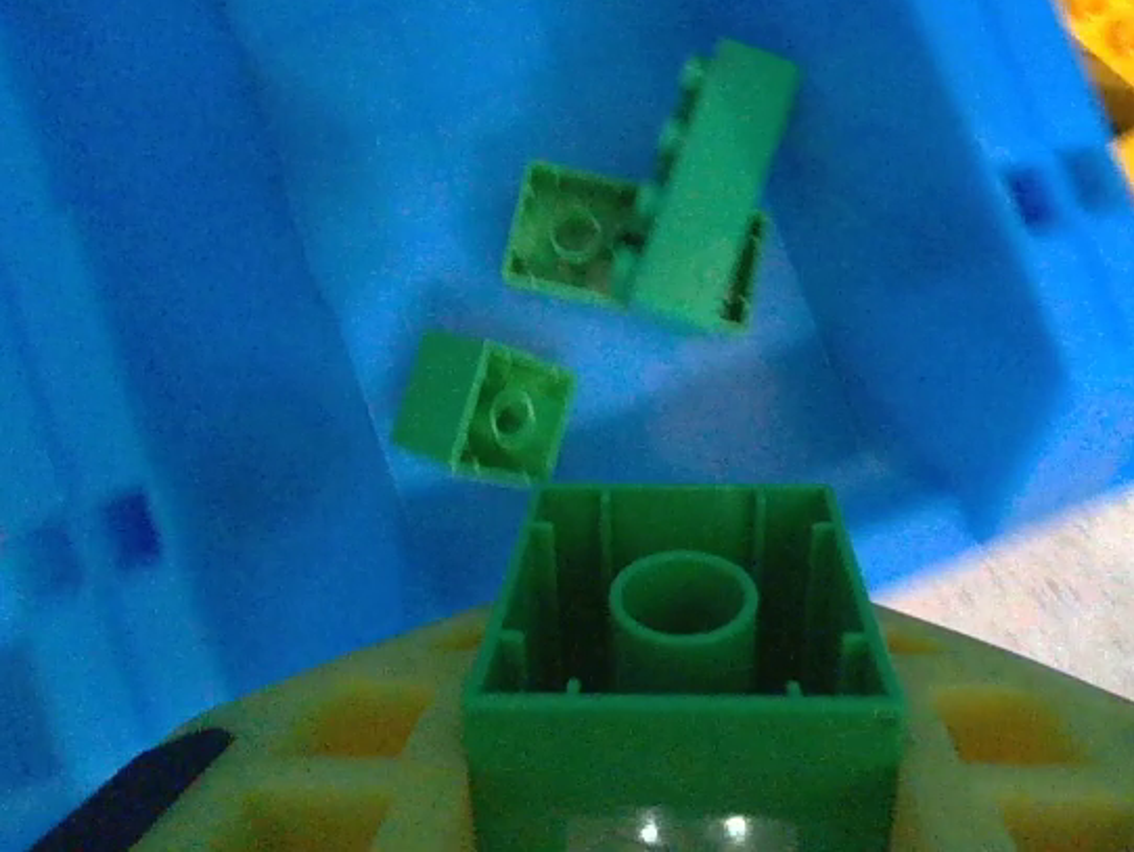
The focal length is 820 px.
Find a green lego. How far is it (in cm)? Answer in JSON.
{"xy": [643, 610], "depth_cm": 7.6}
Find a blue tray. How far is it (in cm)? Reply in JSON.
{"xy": [289, 65], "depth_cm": 22.6}
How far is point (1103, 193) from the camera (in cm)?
12.8
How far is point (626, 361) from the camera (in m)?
0.228
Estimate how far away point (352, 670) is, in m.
0.070
